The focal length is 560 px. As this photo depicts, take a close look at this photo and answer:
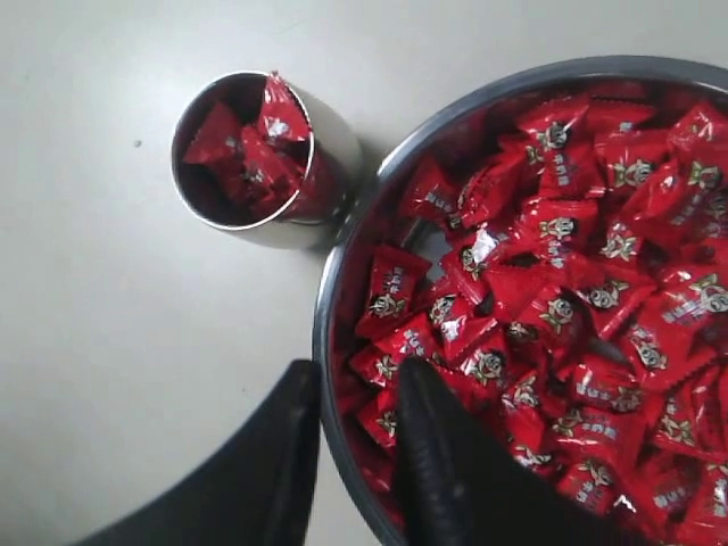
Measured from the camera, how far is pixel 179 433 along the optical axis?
1.036 ft

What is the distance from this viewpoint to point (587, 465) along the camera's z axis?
0.767ft

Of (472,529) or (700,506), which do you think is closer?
(472,529)

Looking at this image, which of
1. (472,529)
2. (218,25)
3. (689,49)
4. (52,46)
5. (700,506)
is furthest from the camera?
(52,46)

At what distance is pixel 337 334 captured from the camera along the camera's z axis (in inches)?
10.12

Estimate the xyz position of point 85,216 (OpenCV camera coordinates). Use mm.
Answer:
(-171, -20, 349)

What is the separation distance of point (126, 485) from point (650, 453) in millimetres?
274

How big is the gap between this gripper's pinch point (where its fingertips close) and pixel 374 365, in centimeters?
14.2

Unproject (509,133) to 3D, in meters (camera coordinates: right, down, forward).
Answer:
(0.065, -0.051, 0.250)

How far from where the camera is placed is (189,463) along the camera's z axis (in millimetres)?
312

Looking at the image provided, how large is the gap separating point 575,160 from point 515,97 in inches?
1.41

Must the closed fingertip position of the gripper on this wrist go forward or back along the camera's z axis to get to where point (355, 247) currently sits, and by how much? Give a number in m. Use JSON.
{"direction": "forward", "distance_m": 0.134}

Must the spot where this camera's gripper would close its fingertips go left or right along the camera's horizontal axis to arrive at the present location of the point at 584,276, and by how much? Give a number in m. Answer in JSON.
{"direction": "right", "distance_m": 0.090}

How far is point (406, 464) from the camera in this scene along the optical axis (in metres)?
0.103

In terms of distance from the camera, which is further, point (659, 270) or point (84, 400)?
point (84, 400)

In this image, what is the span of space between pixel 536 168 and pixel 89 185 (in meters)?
0.266

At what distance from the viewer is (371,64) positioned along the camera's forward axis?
0.963ft

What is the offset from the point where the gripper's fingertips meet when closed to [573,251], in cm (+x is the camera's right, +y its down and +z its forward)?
(8.5, -3.1, 10.6)

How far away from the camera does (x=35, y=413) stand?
0.351m

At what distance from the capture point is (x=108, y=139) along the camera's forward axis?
347 millimetres

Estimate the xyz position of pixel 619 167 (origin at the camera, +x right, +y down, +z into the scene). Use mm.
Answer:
(104, -33, 228)

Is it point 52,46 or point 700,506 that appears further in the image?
point 52,46

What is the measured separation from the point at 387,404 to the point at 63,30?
314 millimetres

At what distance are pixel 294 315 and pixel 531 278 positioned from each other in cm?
12.6

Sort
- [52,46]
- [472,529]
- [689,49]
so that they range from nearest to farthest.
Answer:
1. [472,529]
2. [689,49]
3. [52,46]

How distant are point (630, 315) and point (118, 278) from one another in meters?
0.277

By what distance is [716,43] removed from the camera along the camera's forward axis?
242 millimetres
